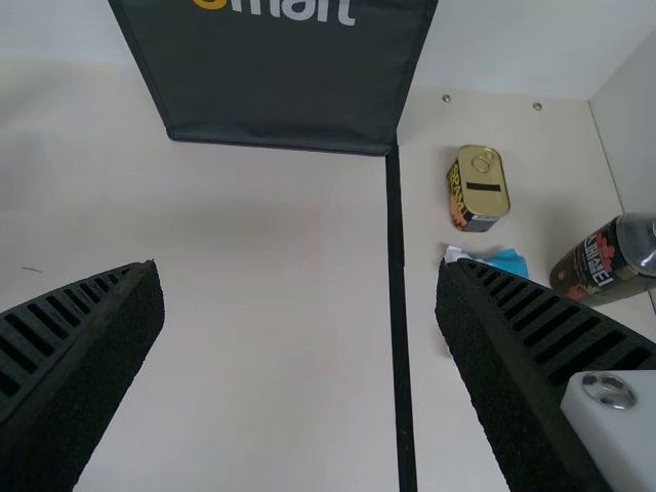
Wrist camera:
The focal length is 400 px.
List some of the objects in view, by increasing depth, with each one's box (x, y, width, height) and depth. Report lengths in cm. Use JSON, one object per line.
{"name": "dark glass bottle", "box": [550, 213, 106, 93], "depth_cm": 37.3}
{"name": "black fabric bag", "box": [110, 0, 327, 155], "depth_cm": 42.7}
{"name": "blue plastic package", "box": [445, 246, 84, 33], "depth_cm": 45.3}
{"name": "yellow tin can", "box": [447, 145, 63, 87], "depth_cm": 47.3}

